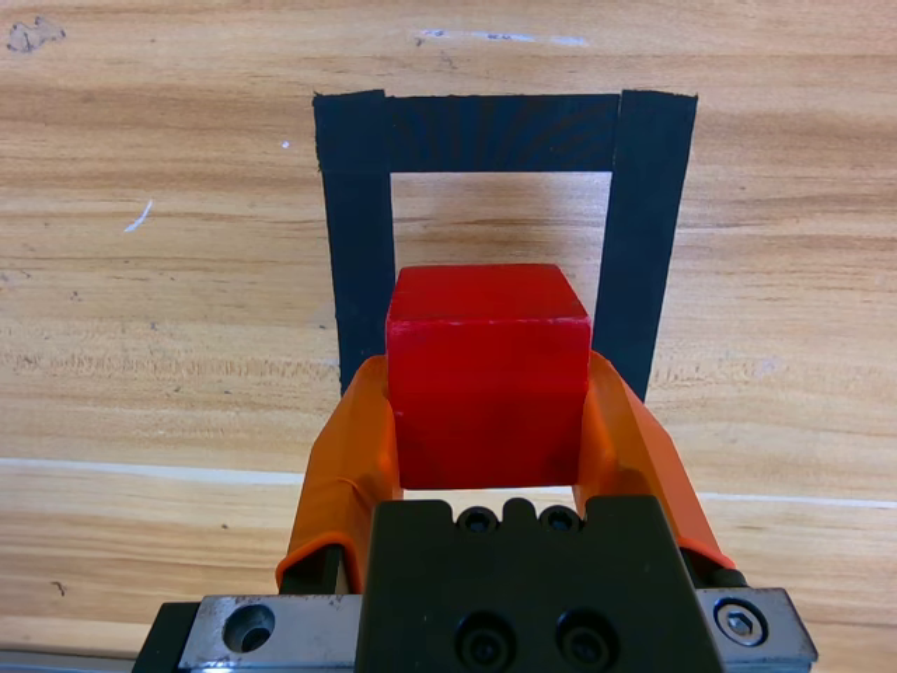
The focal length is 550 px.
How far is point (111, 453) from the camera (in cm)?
21.0
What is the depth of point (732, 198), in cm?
15.3
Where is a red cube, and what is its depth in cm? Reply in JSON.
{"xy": [487, 342], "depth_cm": 10.6}
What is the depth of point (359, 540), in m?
0.091
